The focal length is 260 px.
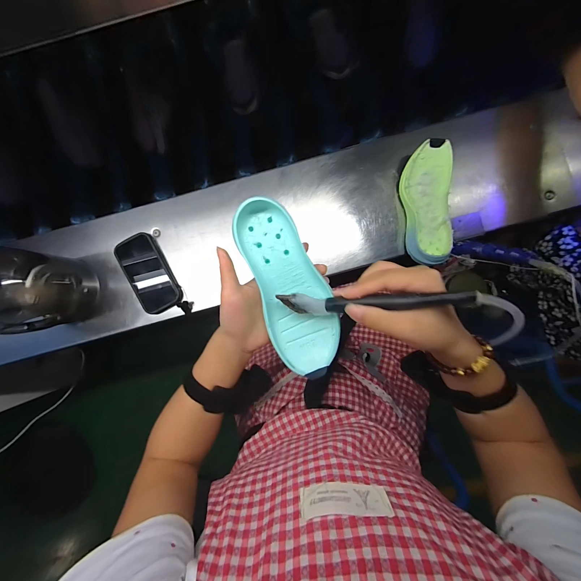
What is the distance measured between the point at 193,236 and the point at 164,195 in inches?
5.15

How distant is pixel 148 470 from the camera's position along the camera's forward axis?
0.291 m

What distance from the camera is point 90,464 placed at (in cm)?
125.6

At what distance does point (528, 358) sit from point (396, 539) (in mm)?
934

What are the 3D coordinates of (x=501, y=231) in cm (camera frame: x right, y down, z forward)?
(65.5, -18.3, 81.2)

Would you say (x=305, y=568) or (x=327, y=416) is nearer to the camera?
(x=305, y=568)

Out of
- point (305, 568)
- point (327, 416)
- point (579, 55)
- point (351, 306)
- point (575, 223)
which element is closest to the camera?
point (305, 568)

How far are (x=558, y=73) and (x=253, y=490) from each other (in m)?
0.868

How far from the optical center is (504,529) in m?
0.217

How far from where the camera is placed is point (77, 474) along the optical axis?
4.019 feet

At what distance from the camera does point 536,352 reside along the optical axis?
2.574ft

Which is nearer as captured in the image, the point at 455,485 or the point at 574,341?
the point at 455,485

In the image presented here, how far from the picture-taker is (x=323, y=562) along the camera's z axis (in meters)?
0.164

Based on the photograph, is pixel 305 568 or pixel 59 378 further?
pixel 59 378

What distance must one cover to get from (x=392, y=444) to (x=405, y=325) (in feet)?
0.565

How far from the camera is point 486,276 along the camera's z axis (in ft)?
3.152

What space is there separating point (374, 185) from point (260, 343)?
0.408 m

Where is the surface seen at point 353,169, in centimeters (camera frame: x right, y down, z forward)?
(12.7, -24.4, 52.8)

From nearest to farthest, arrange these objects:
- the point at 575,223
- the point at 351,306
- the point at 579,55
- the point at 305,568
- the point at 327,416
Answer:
the point at 305,568
the point at 351,306
the point at 327,416
the point at 579,55
the point at 575,223

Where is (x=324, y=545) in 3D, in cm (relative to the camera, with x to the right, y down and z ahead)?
(2.2, 16.8, 17.2)

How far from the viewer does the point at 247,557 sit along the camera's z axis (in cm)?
17.8

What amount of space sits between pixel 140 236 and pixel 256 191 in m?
0.249

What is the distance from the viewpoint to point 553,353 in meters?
0.735
